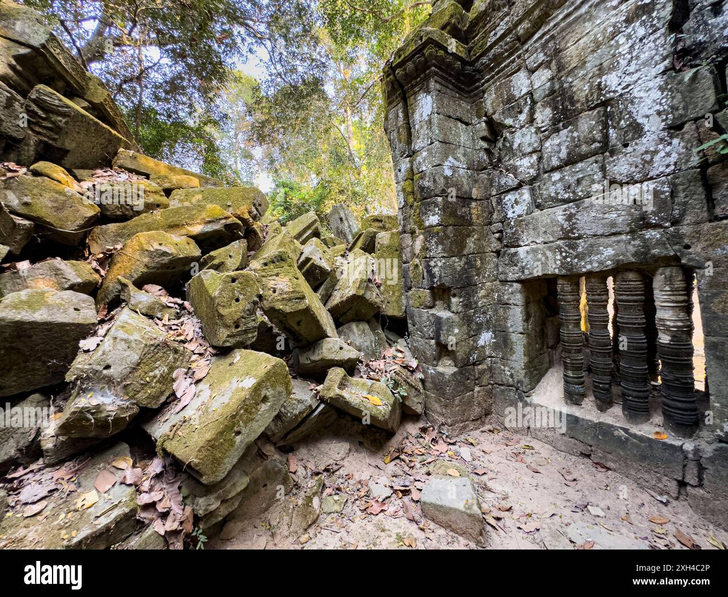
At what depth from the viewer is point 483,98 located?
11.5 ft

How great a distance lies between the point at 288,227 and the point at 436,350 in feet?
11.5

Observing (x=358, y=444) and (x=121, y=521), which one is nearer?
(x=121, y=521)

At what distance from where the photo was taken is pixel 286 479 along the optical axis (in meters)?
2.55

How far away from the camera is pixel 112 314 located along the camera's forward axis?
272cm

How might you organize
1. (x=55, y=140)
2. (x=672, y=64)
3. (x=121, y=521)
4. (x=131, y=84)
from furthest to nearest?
(x=131, y=84) → (x=55, y=140) → (x=672, y=64) → (x=121, y=521)

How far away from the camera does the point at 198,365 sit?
249 cm

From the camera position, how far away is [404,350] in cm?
388

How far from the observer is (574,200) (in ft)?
8.99

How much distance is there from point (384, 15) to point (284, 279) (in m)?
7.41

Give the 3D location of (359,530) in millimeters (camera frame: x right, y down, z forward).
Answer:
(-38, 1973, 2356)

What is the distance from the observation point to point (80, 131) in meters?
3.66

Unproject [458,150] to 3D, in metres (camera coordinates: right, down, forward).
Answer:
(1.19, -1.86, 3.41)

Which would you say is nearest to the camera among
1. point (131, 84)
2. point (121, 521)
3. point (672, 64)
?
point (121, 521)

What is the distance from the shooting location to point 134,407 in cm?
206

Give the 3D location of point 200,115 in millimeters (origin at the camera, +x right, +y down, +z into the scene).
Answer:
(-4508, -5078, 7639)

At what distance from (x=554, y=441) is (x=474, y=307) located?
1685 millimetres

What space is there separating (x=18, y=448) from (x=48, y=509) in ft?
1.99

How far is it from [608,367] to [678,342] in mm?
608

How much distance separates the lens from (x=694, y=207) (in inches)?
82.6

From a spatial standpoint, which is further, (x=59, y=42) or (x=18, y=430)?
(x=59, y=42)

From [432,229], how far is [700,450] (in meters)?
3.00

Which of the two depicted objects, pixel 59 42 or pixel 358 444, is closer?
pixel 358 444
